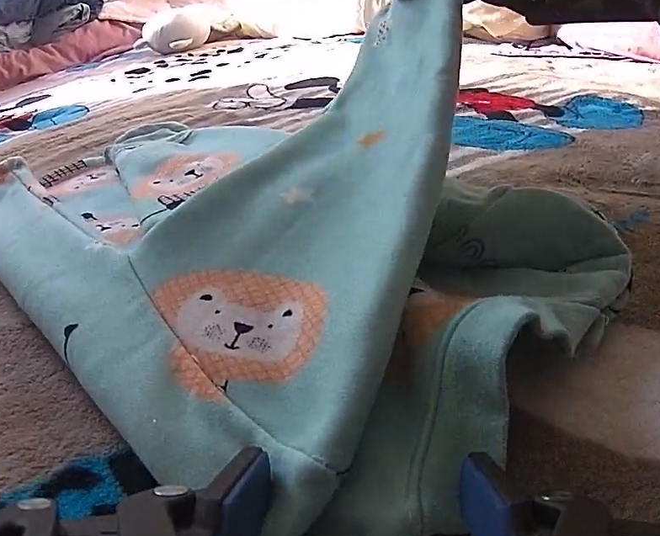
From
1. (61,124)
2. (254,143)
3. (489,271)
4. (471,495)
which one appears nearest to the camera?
(471,495)

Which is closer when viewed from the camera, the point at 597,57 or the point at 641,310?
the point at 641,310

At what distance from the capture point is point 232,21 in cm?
116.9

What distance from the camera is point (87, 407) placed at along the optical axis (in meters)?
0.202

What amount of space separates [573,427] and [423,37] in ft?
0.562

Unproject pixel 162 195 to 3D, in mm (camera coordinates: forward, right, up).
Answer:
(321, -88, 39)

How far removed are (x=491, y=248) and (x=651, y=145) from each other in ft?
0.794

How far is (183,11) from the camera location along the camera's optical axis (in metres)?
1.089

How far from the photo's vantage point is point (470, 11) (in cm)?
81.4

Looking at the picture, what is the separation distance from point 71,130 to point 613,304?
0.536 meters

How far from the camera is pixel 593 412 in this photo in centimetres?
18.2

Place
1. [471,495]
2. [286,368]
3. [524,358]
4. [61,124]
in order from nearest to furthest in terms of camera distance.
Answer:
1. [471,495]
2. [286,368]
3. [524,358]
4. [61,124]

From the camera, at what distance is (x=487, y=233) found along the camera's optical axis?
238 millimetres

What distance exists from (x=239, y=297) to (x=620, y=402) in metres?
0.129

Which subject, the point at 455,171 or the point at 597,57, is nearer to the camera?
the point at 455,171

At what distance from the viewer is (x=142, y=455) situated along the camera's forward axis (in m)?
0.170

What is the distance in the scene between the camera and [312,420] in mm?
155

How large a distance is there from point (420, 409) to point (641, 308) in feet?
0.392

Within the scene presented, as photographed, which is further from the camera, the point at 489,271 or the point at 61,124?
the point at 61,124

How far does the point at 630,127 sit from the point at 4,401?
45.8 centimetres

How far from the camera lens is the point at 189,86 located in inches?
28.65

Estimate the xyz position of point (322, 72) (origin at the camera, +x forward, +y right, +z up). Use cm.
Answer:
(70.0, -1.0, 22.5)

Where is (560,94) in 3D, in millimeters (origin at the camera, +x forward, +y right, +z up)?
(561, 218, 170)
